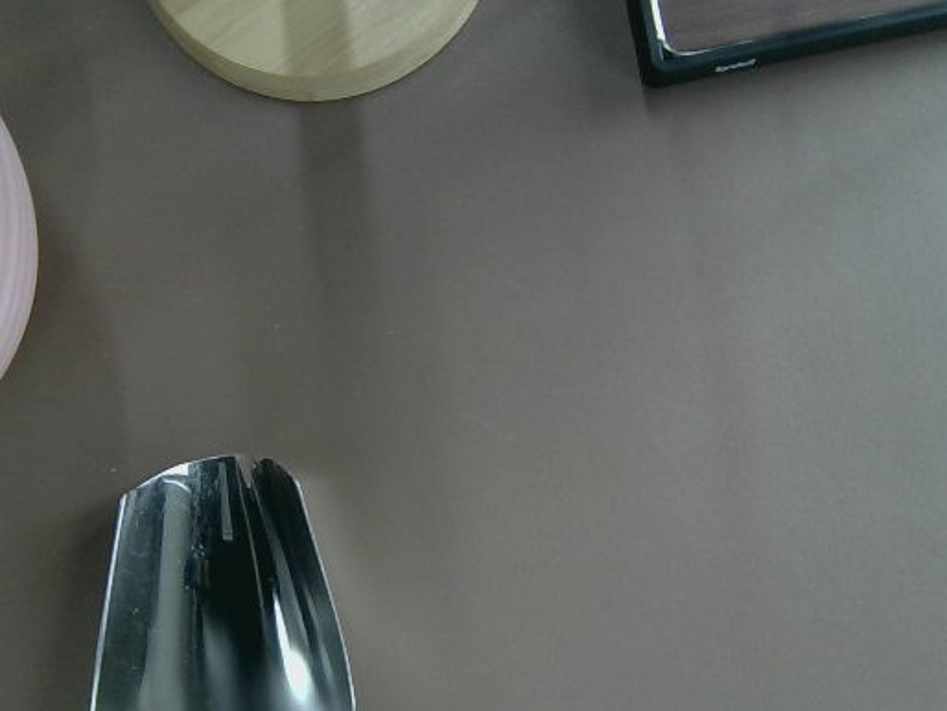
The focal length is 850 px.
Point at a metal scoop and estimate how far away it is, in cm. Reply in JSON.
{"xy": [223, 704], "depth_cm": 31.6}
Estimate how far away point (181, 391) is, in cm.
34.8
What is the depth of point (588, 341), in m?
0.34
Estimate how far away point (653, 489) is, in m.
0.34
